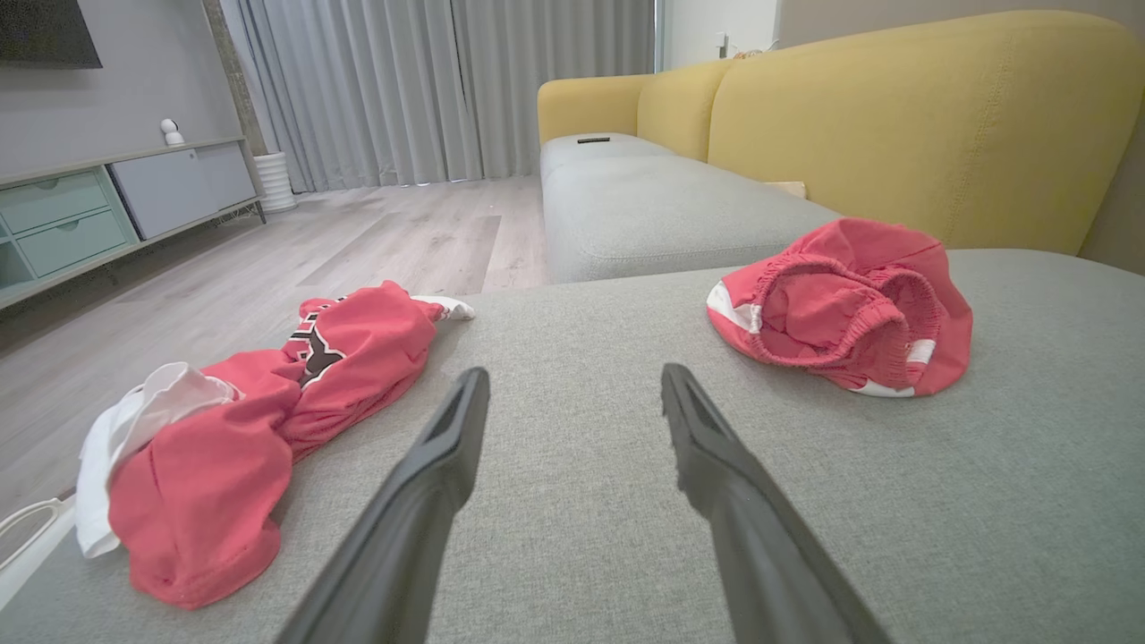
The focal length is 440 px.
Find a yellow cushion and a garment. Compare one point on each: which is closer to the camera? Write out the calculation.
Yellow cushion: pixel (948, 126), depth: about 66.3 cm
Garment: pixel (848, 309), depth: about 27.8 cm
Compare the depths: 27.8 < 66.3
Closer to the camera: garment
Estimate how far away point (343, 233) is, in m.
2.35
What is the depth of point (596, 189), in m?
1.08
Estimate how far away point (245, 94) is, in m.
2.75
